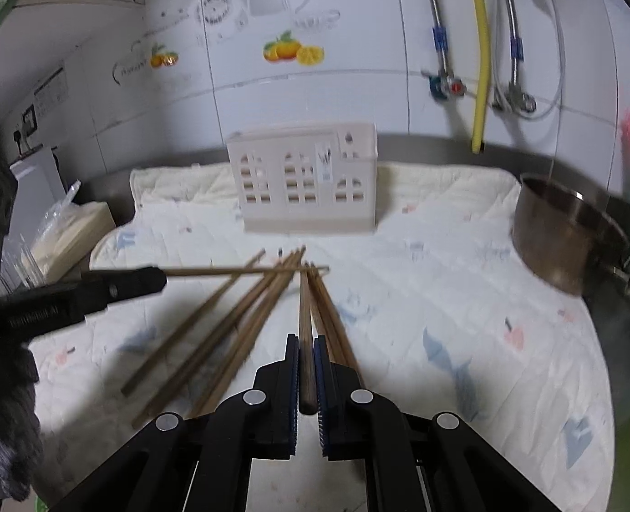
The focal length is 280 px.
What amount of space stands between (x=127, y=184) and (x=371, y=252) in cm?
52.7

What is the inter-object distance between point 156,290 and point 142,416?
0.114 metres

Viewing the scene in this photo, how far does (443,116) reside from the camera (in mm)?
402

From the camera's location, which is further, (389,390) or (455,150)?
(455,150)

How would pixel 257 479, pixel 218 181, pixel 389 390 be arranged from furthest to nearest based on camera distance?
pixel 218 181 > pixel 389 390 > pixel 257 479

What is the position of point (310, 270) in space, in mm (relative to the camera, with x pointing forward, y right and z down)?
(312, -5, 16)

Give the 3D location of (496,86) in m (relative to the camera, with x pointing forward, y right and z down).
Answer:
(0.341, 0.314, -0.296)

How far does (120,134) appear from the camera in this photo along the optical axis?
0.464 meters

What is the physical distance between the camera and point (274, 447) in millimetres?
66

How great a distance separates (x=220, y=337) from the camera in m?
0.237

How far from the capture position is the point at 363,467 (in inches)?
5.47

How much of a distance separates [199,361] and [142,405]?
6.8cm

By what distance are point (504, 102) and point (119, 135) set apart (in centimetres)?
75.9

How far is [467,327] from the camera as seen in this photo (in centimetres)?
22.5

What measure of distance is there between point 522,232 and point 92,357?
21.03 inches

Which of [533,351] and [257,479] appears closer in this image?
[257,479]

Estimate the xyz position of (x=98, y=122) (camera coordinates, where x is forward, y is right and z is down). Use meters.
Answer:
(0.443, -0.488, -0.319)

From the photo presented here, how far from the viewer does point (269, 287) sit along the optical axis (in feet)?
0.949

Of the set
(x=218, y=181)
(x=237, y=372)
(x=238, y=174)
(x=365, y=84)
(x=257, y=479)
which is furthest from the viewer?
(x=218, y=181)

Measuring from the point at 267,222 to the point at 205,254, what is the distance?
0.099m

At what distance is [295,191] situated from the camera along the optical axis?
35.6cm

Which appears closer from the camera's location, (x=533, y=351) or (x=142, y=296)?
(x=142, y=296)

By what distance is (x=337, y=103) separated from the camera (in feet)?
1.369
